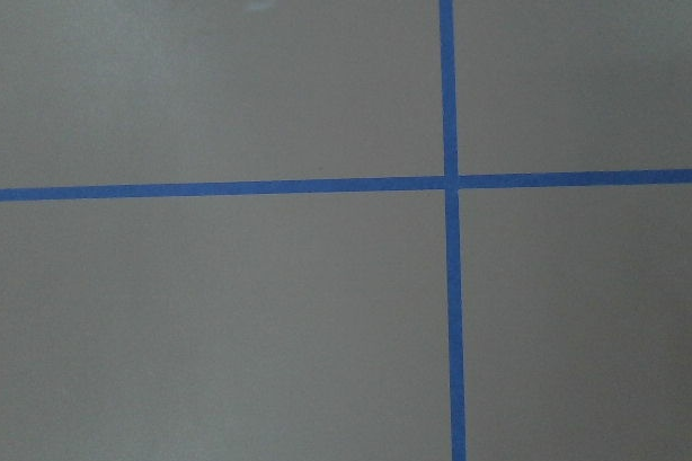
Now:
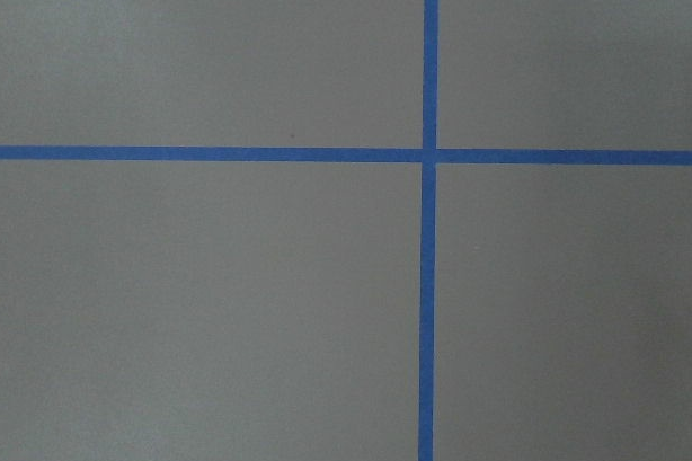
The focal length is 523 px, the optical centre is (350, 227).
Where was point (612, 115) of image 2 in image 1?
[631, 136]
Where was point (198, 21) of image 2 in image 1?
[231, 67]
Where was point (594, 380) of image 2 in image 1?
[625, 398]
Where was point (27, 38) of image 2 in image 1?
[78, 90]
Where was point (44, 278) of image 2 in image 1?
[97, 309]
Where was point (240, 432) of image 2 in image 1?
[280, 452]
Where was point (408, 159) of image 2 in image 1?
[431, 186]
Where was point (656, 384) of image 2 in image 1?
[689, 402]
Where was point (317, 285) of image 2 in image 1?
[348, 310]
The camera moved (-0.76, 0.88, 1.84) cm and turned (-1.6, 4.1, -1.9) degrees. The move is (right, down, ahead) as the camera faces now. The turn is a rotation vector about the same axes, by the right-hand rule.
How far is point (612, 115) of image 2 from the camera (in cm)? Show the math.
In image 1: (631, 136)
Lens distortion: small
Without the rotation = (631, 136) rotated by (1.6, -4.1, 1.9) degrees = (589, 133)
Shift in x = 589 - 612 = -23 px
Pixels from centre = 589 - 350 = 239 px
Depth = (focal length * move right - pixels from centre * move ahead) / shift = (523 * (-0.76) - 239 * 1.84) / (-23) = (-397.48 - 439.76) / (-23) = -837.24 / (-23) = 36.4 cm
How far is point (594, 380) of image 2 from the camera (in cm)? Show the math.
In image 1: (625, 398)
Lens distortion: small
Without the rotation = (625, 398) rotated by (1.6, -4.1, 1.9) degrees = (572, 385)
Shift in x = 572 - 594 = -22 px
Pixels from centre = 572 - 350 = 222 px
Depth = (focal length * move right - pixels from centre * move ahead) / shift = (523 * (-0.76) - 222 * 1.84) / (-22) = (-397.48 - 408.48) / (-22) = -805.96 / (-22) = 36.6 cm
